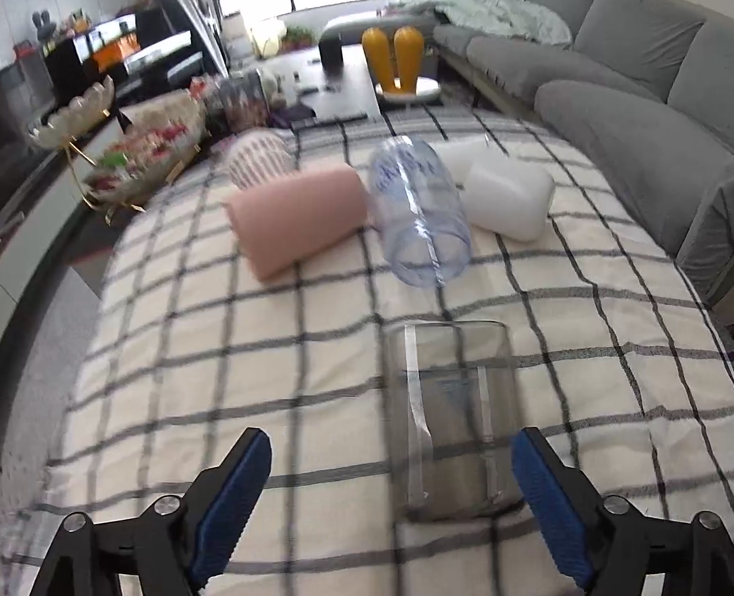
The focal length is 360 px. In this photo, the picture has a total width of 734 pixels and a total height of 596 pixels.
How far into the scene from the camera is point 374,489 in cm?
17.9

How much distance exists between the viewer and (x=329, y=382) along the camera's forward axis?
22.7 centimetres

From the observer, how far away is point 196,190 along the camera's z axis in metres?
0.423

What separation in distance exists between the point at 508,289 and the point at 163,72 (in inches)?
109.11

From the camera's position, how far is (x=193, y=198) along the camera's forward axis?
410 millimetres

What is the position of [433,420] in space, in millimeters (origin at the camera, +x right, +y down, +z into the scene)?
(38, 71, 201)

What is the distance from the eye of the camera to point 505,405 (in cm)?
20.0

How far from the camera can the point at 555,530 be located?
0.215 feet

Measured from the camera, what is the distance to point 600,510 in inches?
2.29

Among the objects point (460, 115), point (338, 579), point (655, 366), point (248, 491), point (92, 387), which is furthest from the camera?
point (460, 115)

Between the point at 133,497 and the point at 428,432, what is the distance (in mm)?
209

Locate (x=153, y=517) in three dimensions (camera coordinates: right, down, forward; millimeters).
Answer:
(-50, 47, 60)

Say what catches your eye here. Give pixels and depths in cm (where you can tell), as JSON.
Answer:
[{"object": "white cup", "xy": [508, 199], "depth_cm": 25.7}, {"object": "clear blue-tinted cup", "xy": [419, 214]}, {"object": "patterned cup", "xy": [260, 158], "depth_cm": 32.2}, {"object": "pink cup", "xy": [301, 217], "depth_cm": 26.7}, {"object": "checked tablecloth", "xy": [290, 349], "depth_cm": 24.8}]

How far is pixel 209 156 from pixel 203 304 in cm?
53.9

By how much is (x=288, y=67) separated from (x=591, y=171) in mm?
1282

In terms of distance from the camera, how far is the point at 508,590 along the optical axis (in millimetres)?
130

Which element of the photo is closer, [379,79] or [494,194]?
[494,194]

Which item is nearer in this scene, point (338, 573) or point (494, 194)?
point (338, 573)
